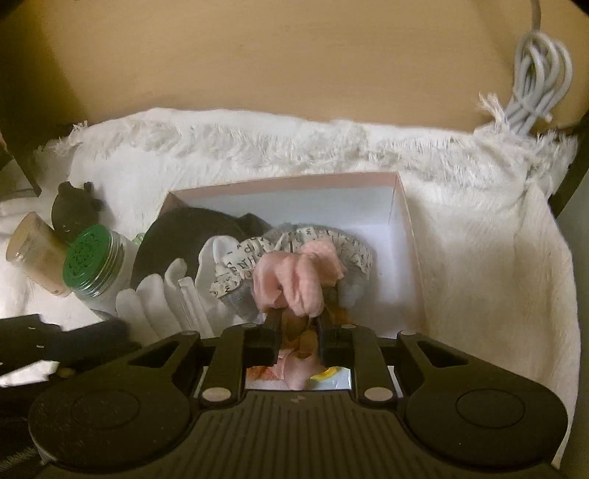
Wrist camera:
### What's nearer the camera in this picture, the pink soft cloth at [295, 280] or the pink-rimmed white box at [399, 206]?
The pink soft cloth

### From where this photo was taken, how far away is the white fringed cloth at [479, 236]?
21 cm

### Along the optical axis, what's the offset from pixel [313, 14] to the black soft toy at [74, 206]?
8 cm

### How far does the camera sit from the green-lidded jar at [96, 265]?
18 cm

### What is the distance between the camera and the white glove at [158, 291]?
17 cm

### Camera-wise, pixel [353, 154] or pixel [81, 114], which is closer?
Pixel [353, 154]

